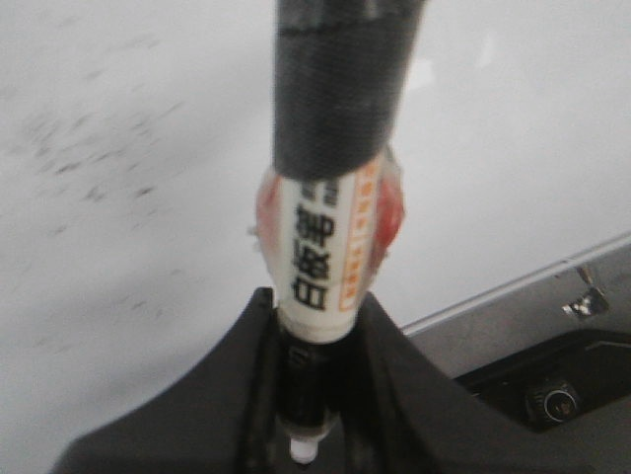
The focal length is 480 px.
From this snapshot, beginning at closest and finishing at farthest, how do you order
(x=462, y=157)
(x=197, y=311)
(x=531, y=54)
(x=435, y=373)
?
1. (x=435, y=373)
2. (x=531, y=54)
3. (x=462, y=157)
4. (x=197, y=311)

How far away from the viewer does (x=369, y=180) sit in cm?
7.6

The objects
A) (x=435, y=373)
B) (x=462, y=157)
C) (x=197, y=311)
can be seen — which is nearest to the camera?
(x=435, y=373)

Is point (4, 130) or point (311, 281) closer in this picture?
point (311, 281)

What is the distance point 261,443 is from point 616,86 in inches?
9.89

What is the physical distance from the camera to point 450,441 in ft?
0.21

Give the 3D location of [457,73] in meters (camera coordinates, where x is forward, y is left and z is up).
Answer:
(0.210, -0.061, 0.061)

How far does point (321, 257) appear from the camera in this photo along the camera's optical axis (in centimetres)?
8.3

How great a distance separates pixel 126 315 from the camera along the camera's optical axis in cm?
25.7

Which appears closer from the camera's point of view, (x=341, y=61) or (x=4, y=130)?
(x=341, y=61)

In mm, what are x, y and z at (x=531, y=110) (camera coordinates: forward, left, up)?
(238, -106, 51)

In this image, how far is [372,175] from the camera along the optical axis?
7.6 centimetres

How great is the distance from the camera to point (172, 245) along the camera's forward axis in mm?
231

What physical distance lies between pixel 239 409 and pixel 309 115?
43 millimetres

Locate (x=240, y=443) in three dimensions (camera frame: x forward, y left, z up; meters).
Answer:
(0.061, 0.010, -0.029)

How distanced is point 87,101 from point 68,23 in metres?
0.03

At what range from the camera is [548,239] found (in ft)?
1.09

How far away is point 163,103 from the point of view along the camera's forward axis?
179mm

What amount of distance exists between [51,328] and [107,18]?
0.547 ft

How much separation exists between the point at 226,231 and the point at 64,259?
2.84 inches

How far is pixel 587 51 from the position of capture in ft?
0.73

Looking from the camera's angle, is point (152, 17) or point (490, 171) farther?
point (490, 171)

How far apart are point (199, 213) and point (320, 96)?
16.6 cm
